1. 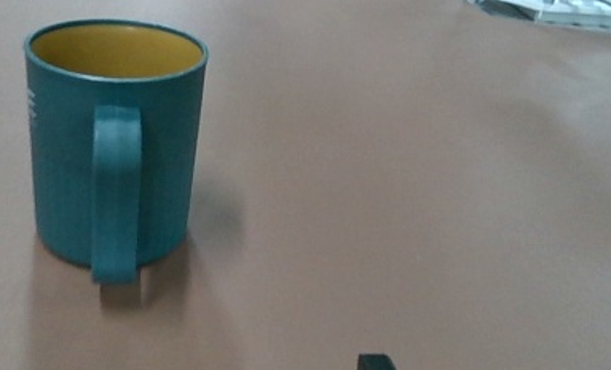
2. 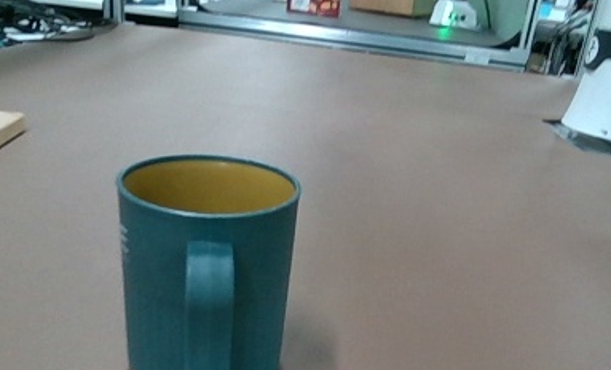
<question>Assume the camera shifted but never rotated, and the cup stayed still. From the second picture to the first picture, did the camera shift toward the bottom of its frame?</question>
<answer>Yes</answer>
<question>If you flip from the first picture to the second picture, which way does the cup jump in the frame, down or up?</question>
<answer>Down</answer>
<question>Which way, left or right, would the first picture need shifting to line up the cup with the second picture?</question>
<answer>Right</answer>
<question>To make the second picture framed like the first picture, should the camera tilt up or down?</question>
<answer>Down</answer>
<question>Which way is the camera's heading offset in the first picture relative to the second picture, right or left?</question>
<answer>Right</answer>
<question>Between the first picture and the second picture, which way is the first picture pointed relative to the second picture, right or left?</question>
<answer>Right</answer>
